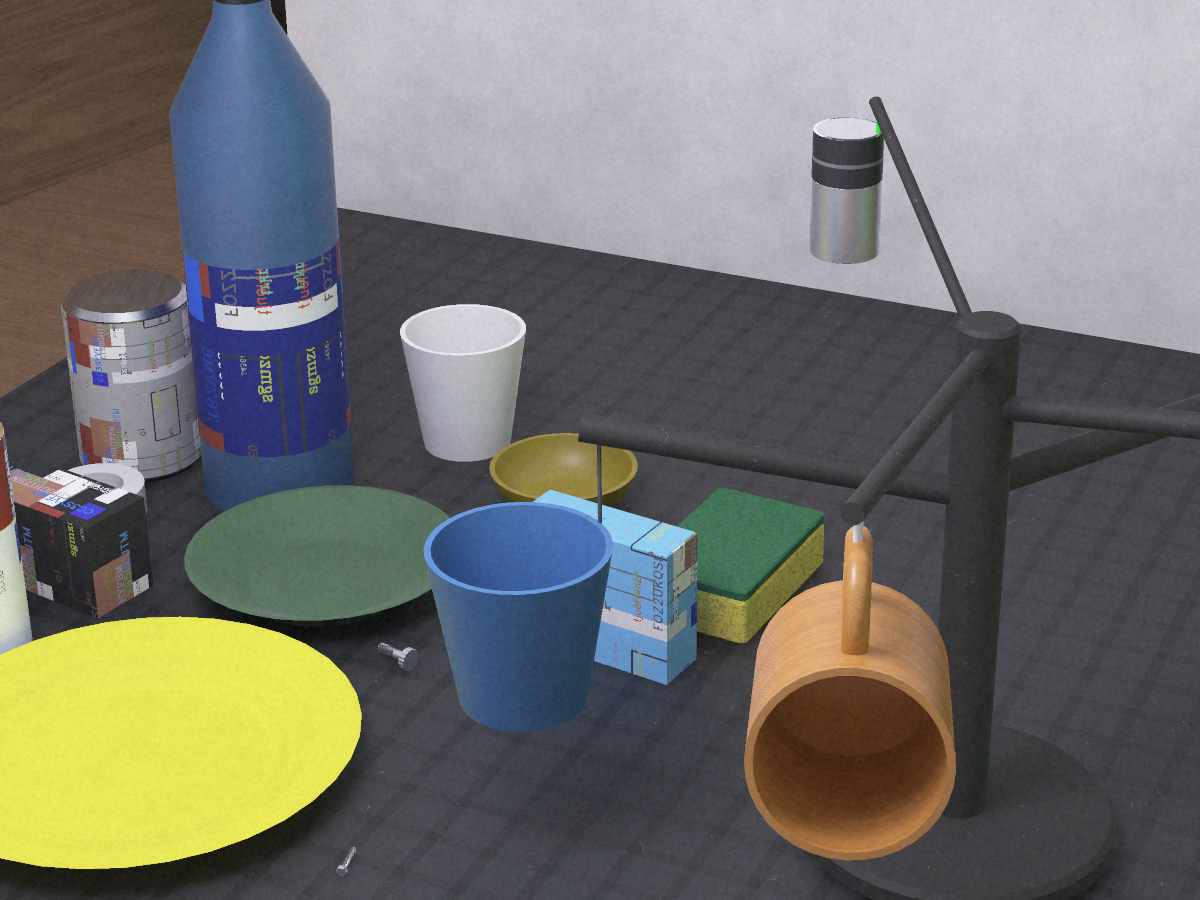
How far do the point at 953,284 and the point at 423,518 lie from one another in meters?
0.418

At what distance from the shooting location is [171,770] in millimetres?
1155

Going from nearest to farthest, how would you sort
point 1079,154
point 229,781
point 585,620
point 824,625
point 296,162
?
1. point 824,625
2. point 585,620
3. point 229,781
4. point 296,162
5. point 1079,154

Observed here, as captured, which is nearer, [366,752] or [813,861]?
[813,861]

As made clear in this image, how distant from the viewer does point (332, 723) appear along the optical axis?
116.9cm

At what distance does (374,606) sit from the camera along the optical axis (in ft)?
4.228

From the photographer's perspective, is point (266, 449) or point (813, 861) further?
point (266, 449)

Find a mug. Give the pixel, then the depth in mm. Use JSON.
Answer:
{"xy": [851, 731], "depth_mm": 935}

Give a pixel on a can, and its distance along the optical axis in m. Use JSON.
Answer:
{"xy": [132, 372], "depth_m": 1.395}

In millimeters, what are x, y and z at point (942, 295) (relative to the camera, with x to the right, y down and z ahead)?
(233, -105, 1643)

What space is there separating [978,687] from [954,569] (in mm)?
60

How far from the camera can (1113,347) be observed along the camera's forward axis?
1.590 metres

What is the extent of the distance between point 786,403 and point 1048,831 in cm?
48.4

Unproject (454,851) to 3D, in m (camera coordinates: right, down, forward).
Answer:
(-0.066, 0.183, 1.102)

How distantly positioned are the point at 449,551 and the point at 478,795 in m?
0.143

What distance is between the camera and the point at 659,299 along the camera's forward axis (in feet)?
5.477

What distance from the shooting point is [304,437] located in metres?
1.372

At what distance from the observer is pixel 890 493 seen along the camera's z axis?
1.034m

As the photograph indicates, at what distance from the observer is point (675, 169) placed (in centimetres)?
169.3
